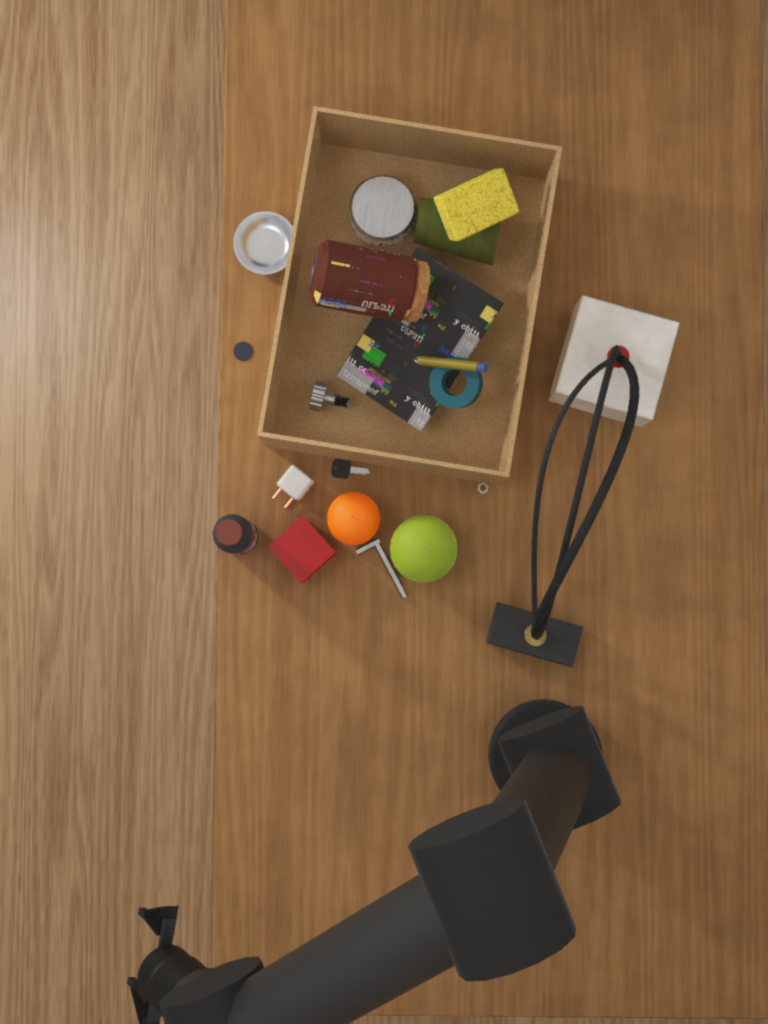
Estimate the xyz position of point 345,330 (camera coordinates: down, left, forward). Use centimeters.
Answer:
(-23.0, 4.9, 172.5)

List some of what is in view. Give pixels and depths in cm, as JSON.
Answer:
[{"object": "can", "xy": [382, 210], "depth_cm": 169.9}, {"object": "key", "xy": [345, 469], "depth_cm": 171.5}]

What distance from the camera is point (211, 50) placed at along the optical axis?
236.7cm

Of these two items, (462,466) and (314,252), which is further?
(314,252)

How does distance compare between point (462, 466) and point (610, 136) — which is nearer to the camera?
point (462, 466)

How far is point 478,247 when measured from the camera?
1.666 meters

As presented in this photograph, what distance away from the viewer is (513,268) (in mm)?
1731

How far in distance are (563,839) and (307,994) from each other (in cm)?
27.4

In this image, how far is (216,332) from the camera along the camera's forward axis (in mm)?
2339

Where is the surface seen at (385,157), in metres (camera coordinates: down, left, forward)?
(-0.453, -0.002, 1.739)

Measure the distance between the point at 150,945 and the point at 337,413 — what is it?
1.070 metres

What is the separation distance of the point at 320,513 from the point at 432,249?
36.5 cm

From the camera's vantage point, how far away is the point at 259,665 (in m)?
1.704

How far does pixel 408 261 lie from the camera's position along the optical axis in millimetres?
1601

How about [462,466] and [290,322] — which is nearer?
[462,466]

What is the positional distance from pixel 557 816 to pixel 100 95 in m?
1.619

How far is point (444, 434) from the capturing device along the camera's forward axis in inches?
67.64

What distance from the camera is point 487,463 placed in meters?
1.716
